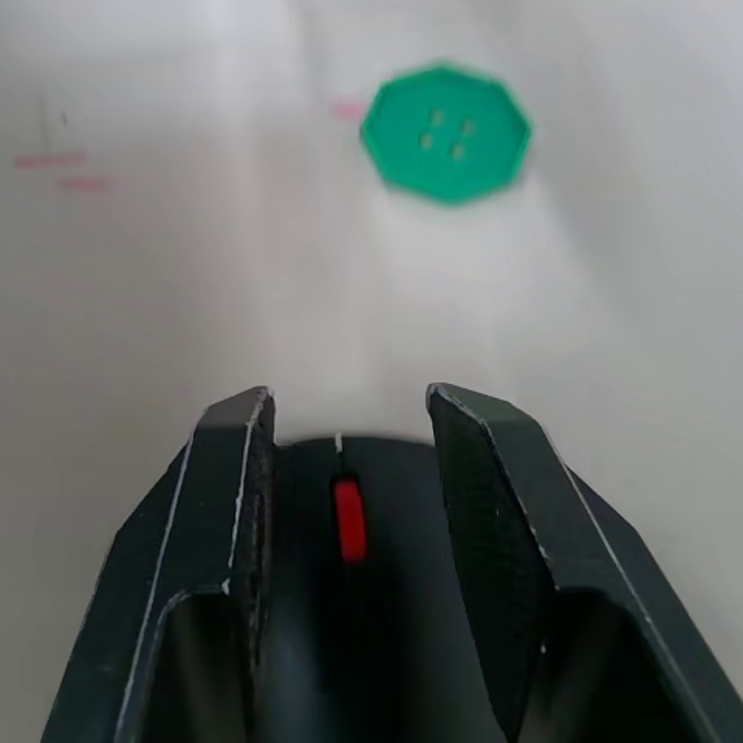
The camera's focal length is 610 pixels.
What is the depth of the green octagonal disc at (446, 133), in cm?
18.0
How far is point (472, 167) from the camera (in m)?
0.177
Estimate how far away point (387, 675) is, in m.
0.098
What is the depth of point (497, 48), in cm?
19.5
